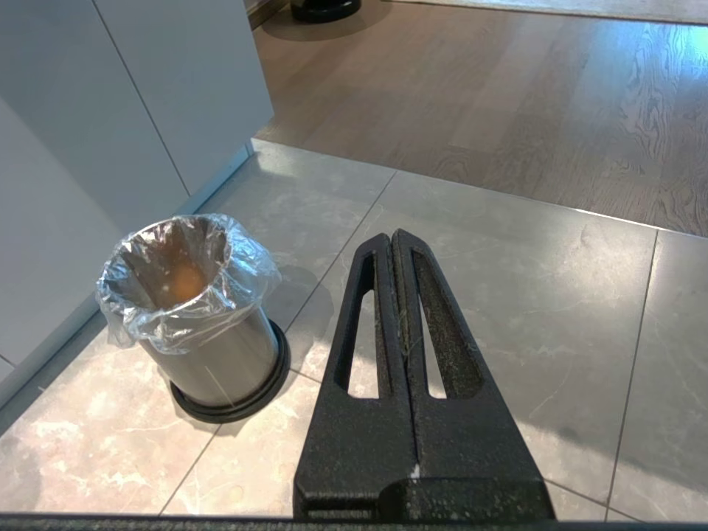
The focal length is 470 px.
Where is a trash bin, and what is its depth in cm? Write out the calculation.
Position in the image: (189, 277)
Edge pixels: (127, 236), (282, 383)
Span in the image = sqrt((282 - 127)^2 + (383 - 236)^2) = 214 px
Real span ≈ 35.9 cm
Depth = focal length * real span / span in the image = 470 * 35.9 / 214 = 78.8 cm
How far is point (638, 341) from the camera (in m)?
0.805
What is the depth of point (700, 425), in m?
0.706
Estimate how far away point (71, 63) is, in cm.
75.6
